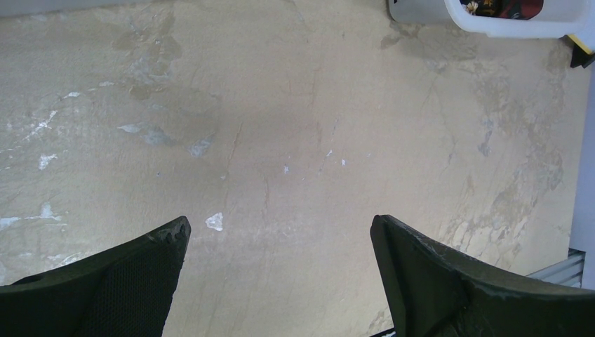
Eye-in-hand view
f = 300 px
How far from the camera would you say the surface at (x=419, y=177) is (centimeters)? Reply in plain English.
Around 40.2 cm.
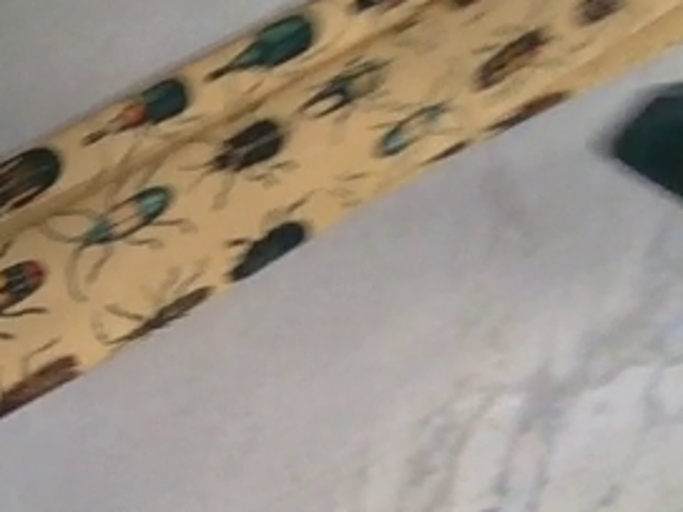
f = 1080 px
How far from the camera would you say the surface at (x=292, y=445) is (centimeters)? Reply in plain English.
Around 28.9 cm.
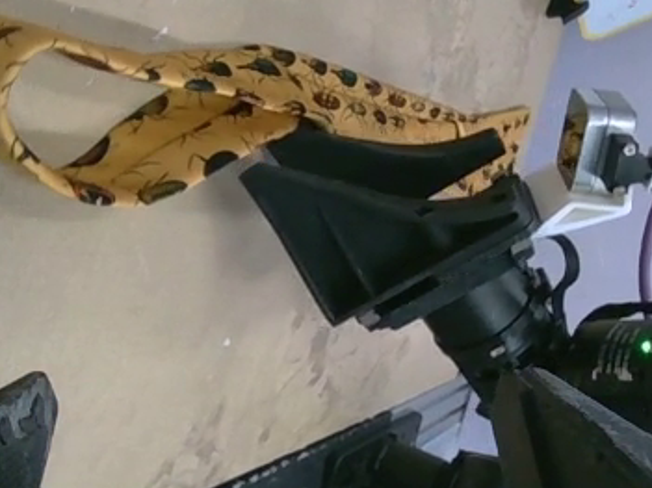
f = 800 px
How far from the camera would you say the surface at (x=247, y=19) is (centimeters)? Reply in plain English.
Around 37.0 cm.
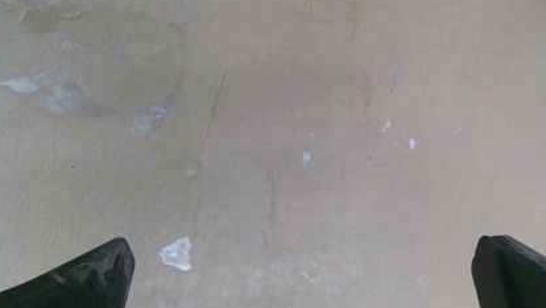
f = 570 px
How far from the camera would you say the surface at (x=537, y=288) is (centimeters)? Reply in plain English.
Around 11.1 cm.
